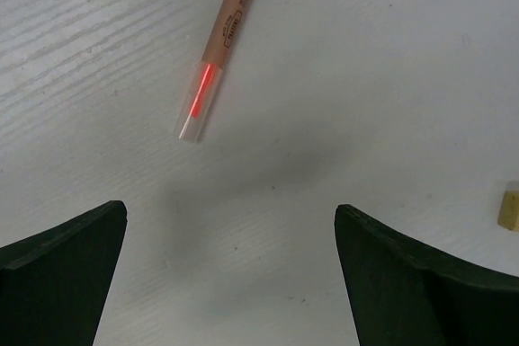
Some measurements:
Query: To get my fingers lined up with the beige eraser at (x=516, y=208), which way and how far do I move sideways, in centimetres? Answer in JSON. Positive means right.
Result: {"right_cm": 16.4}
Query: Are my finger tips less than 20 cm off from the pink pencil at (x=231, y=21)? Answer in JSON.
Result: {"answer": true}
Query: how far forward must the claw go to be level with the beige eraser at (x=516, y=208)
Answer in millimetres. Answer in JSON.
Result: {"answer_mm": 29}
